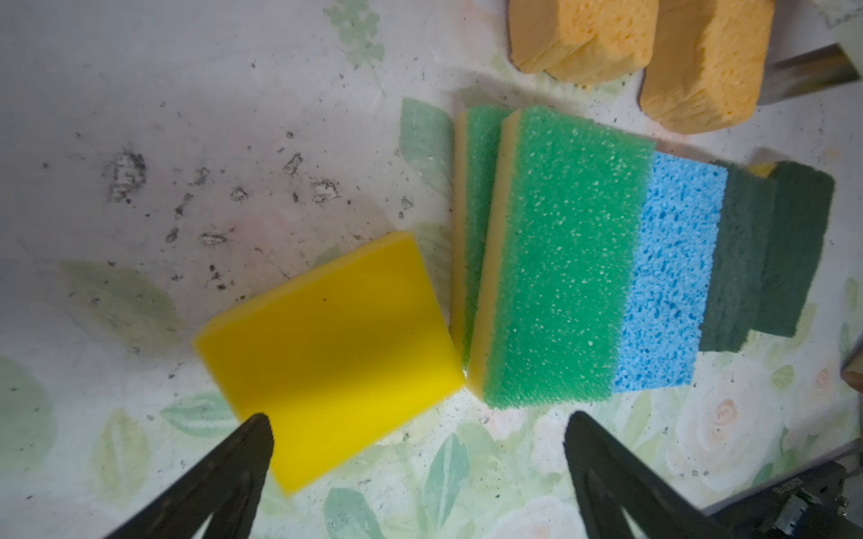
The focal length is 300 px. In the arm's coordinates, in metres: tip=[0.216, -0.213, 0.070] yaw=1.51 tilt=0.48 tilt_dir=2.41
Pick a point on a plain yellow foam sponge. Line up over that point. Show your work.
Plain yellow foam sponge: at (334, 354)
Spot straight below the gripper: (392, 381)
Error right in the image ≈ -0.024 m
Error up in the image ≈ 0.015 m
Image right, in the arm's axes = (cos(yaw), sin(yaw)) = (cos(1.51), sin(1.51)) = (0.061, 0.998)
Image up, in the arm's axes = (-sin(yaw), cos(yaw)) = (-0.998, 0.061)
Move = error right × image right + error up × image up = -0.024 × (0.061, 0.998) + 0.015 × (-0.998, 0.061) = (-0.016, -0.023) m
Goal = tip + move = (0.216, -0.213) + (-0.016, -0.023) = (0.200, -0.236) m
Distance to move = √((-0.016)² + (-0.023)²) = 0.028 m
Lined up to begin with (within 0.02 m)? 0.028 ≥ 0.02, so no
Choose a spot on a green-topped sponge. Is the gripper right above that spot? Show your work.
Green-topped sponge: at (573, 169)
Spot straight below the gripper: (392, 381)
Error right in the image ≈ 0.071 m
Error up in the image ≈ 0.082 m
Image right, in the arm's axes = (cos(yaw), sin(yaw)) = (cos(1.51), sin(1.51)) = (0.061, 0.998)
Image up, in the arm's axes = (-sin(yaw), cos(yaw)) = (-0.998, 0.061)
Move = error right × image right + error up × image up = 0.071 × (0.061, 0.998) + 0.082 × (-0.998, 0.061) = (-0.078, 0.076) m
Goal = tip + move = (0.216, -0.213) + (-0.078, 0.076) = (0.138, -0.137) m
Distance to move = √((-0.078)² + 0.076²) = 0.109 m
Lined up (within 0.02 m)? 0.109 ≥ 0.02, so no
